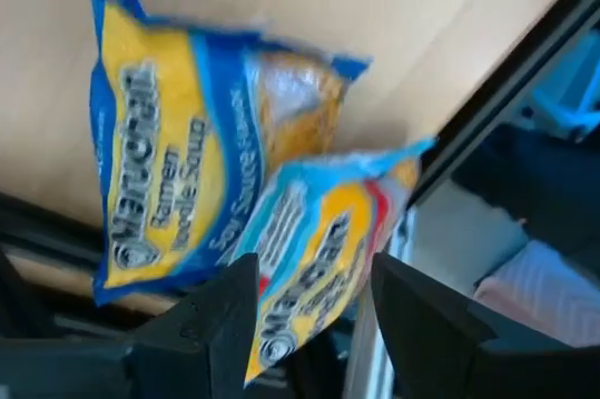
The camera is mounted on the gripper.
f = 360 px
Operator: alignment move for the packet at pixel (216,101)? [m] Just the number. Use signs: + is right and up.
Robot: (-0.035, 0.045)
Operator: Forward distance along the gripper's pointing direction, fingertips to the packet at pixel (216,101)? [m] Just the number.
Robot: 0.050
